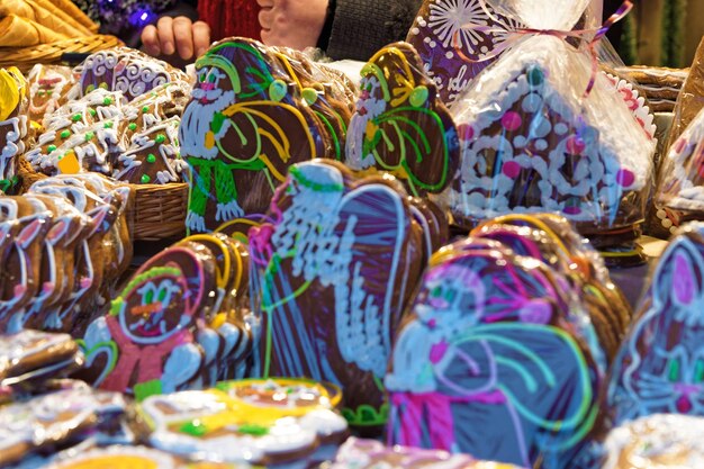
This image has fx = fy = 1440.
From the lens, the gingerbread cookie near (333, 281) is about 107.7 centimetres away.
In the depth comparison of the spot at (628, 205) and the spot at (328, 364), the closer one is the spot at (328, 364).
In this image, the depth of the spot at (568, 84) is roughly 129.0 centimetres.
The camera sees the spot at (66, 285) at a depth of 116.6 centimetres.
The direct distance between the gingerbread cookie near (333, 281) and the spot at (66, 285) works out to 23.4 centimetres.
The straight-line distance between the spot at (328, 364) and the spot at (628, 205) is 35.0 centimetres.
